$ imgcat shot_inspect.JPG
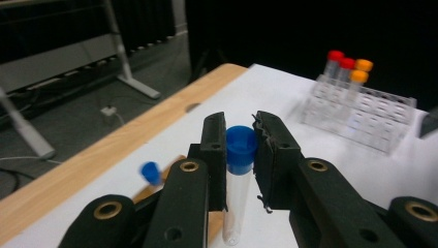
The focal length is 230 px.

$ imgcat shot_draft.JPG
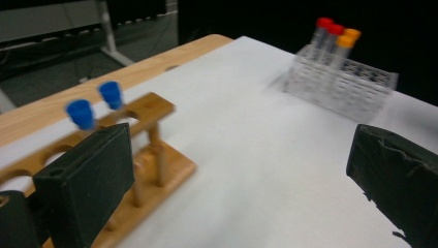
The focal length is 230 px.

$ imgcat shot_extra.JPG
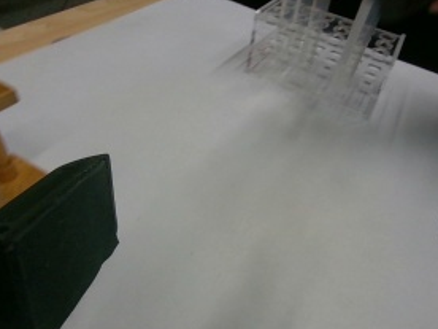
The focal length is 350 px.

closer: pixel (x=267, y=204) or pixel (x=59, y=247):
Pixel (x=59, y=247)
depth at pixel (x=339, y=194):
0.29 m
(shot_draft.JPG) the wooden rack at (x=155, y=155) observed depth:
0.20 m
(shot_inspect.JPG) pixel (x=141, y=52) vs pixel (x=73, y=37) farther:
Pixel (x=141, y=52)
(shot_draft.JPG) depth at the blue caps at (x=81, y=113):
0.15 m
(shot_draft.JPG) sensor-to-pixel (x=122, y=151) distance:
0.08 m
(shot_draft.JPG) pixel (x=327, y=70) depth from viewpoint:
0.37 m
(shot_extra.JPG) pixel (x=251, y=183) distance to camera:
0.29 m
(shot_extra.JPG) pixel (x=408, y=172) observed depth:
0.32 m
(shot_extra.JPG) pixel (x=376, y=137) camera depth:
0.35 m
